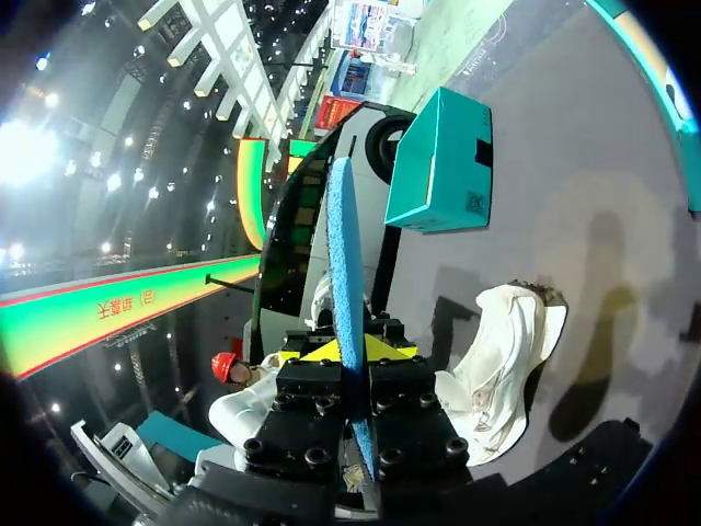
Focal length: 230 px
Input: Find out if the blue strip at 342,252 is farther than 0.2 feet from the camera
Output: yes
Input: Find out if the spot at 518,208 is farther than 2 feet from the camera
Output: no
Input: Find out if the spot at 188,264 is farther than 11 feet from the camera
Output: yes
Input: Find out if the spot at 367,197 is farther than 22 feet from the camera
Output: no
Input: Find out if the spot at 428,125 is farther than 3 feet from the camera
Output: no
